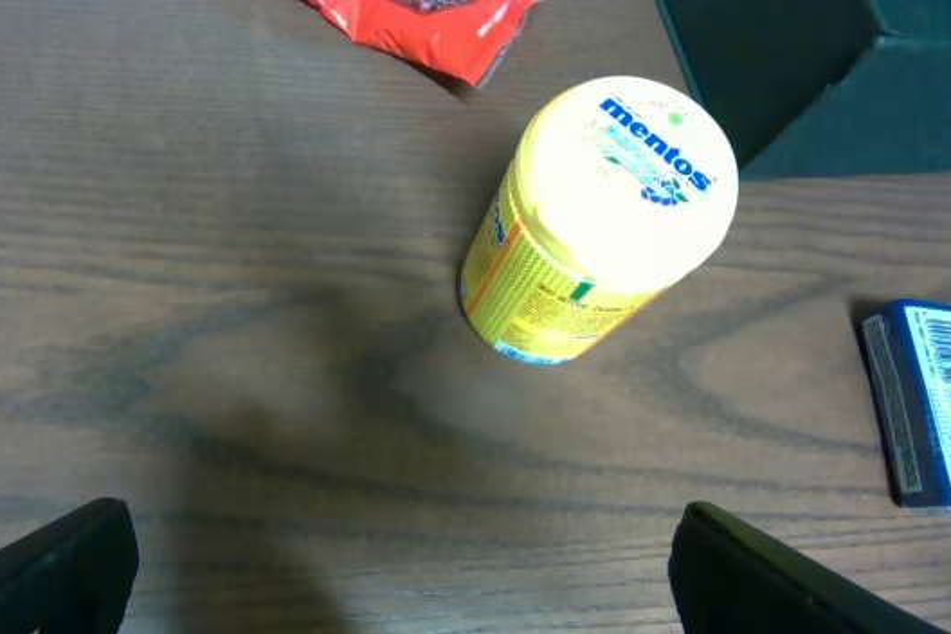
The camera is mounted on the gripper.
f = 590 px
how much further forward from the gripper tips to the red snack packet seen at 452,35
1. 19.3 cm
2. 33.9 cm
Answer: 1.
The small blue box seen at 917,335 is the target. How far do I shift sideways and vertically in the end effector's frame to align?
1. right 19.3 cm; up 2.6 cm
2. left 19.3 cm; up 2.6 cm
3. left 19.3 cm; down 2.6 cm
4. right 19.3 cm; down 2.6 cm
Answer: 4.
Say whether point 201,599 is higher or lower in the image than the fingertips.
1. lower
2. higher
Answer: 1.
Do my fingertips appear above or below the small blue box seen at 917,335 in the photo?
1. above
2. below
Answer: 2.
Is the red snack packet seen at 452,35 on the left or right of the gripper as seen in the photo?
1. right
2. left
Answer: 1.
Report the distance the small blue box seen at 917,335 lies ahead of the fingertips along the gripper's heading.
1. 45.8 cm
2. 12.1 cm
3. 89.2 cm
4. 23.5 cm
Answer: 2.
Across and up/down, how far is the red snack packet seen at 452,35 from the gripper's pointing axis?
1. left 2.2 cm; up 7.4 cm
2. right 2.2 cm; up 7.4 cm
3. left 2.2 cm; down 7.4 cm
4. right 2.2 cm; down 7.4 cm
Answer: 2.
